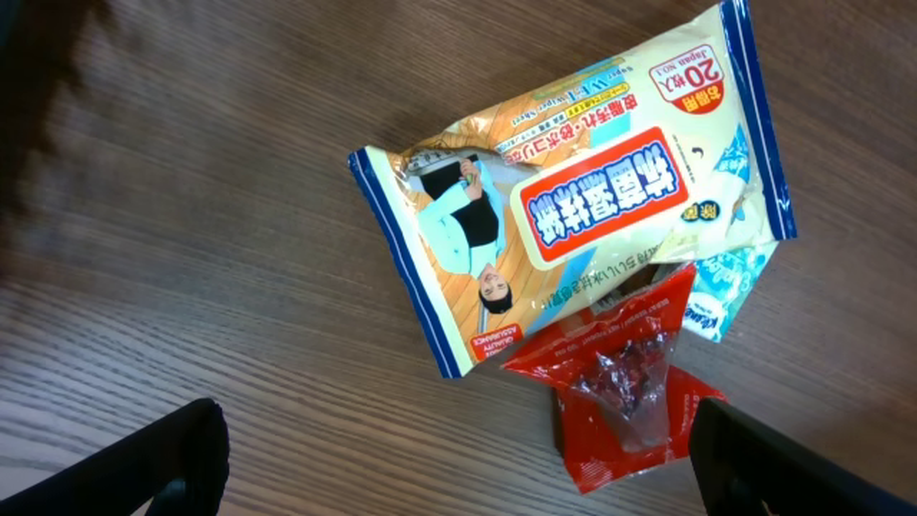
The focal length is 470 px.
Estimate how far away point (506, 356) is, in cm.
29.8
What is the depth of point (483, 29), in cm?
25.2
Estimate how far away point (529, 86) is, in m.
0.262
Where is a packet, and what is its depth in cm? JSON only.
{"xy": [549, 195], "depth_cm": 24.6}
